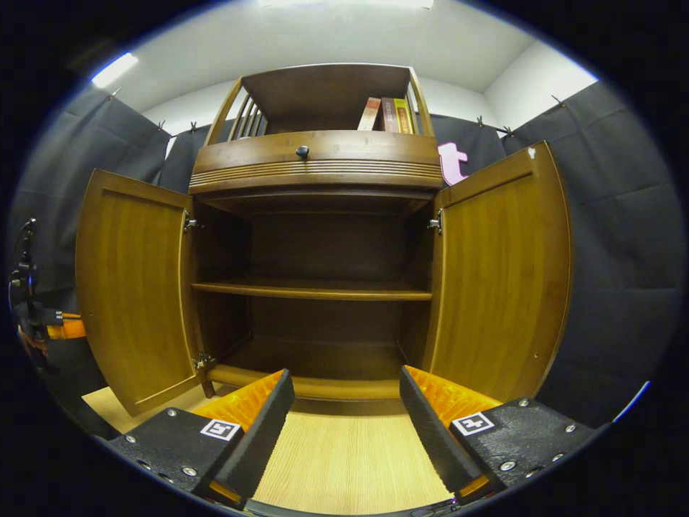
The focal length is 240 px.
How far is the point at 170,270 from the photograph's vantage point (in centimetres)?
38.4

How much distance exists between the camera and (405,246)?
0.73 metres

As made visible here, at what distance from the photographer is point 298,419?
428 mm

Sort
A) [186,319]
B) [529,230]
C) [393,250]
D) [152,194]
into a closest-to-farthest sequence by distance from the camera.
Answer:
[529,230] < [152,194] < [186,319] < [393,250]

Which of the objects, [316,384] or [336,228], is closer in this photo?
[316,384]

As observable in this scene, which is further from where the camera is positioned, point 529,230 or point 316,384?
point 316,384

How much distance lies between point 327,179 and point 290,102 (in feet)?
2.12

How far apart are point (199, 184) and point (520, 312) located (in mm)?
632

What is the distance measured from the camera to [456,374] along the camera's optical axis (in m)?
0.30

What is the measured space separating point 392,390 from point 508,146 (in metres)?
1.46

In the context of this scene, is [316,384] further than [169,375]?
Yes

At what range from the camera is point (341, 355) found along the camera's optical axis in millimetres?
692

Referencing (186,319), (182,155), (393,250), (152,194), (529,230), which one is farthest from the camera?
(182,155)

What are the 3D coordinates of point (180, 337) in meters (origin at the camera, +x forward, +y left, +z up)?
(0.389, 0.367, -0.198)

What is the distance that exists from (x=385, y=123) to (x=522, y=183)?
21.07 inches

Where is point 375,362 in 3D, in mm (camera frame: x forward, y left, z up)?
(646, -100, -367)

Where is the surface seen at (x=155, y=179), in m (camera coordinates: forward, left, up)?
(0.902, 1.075, 0.524)

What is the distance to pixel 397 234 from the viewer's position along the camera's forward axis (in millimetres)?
776

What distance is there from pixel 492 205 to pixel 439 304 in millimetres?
226

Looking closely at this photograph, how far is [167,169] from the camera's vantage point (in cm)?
97.9

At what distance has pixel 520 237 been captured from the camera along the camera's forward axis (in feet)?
0.66

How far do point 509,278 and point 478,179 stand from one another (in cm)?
16.3

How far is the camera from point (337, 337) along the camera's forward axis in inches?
30.85
